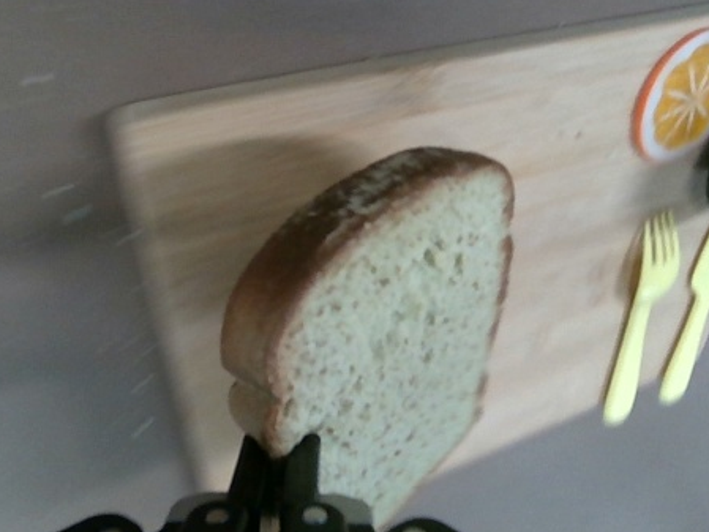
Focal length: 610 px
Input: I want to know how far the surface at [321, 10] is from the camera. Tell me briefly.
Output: About 7.5 inches from the camera.
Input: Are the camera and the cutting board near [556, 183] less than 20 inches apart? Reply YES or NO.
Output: YES
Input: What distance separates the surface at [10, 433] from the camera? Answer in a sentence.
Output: It's about 8.9 inches away.
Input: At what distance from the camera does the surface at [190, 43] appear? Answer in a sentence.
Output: I'd say 7.1 inches.
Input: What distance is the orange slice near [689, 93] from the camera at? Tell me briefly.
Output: 10.3 inches.
